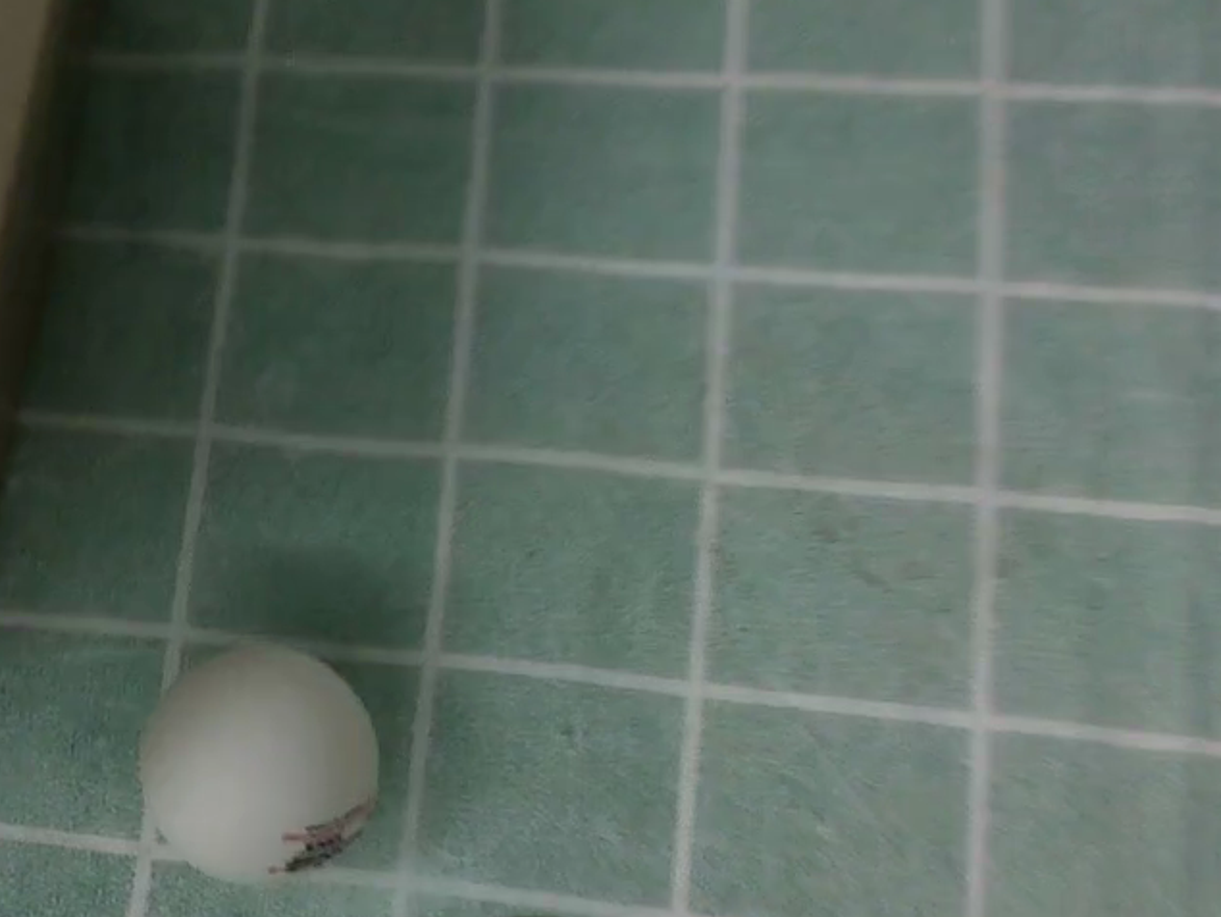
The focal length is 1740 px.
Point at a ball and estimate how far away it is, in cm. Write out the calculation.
Position in the image: (259, 759)
Opposite edges: (139, 761), (378, 761)
Span in the image = 378 - 139 = 239 px
Actual span ~ 4.0 cm
Depth = focal length * actual span / span in the image = 1740 * 4.0 / 239 = 29.1 cm
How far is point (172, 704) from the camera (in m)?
0.291
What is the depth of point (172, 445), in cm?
33.9
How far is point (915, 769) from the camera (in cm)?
30.8
